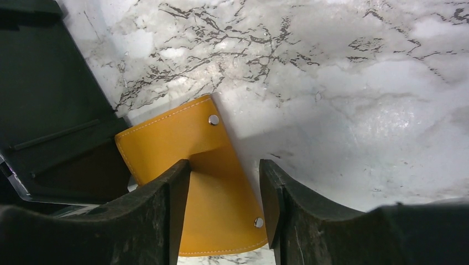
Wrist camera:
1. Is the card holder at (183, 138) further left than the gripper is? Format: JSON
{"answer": true}
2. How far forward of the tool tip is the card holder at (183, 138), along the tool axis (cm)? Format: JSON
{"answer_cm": 1.6}
